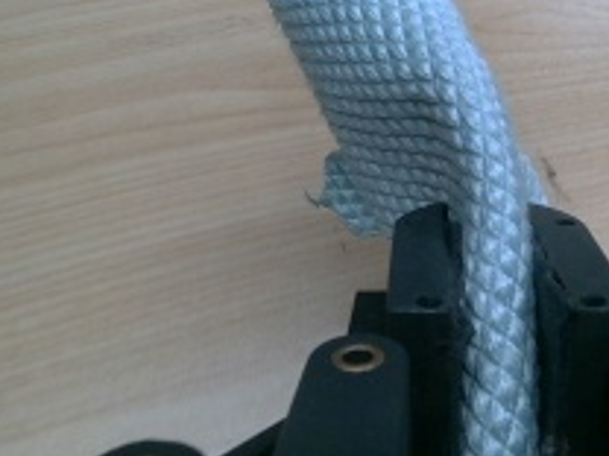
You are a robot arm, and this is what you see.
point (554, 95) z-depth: 0.189m
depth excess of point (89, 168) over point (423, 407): 0.123m
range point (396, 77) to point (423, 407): 0.051m
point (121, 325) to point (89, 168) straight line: 0.053m
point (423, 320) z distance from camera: 0.076m
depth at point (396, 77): 0.100m
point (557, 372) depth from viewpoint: 0.076m
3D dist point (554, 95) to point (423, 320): 0.140m
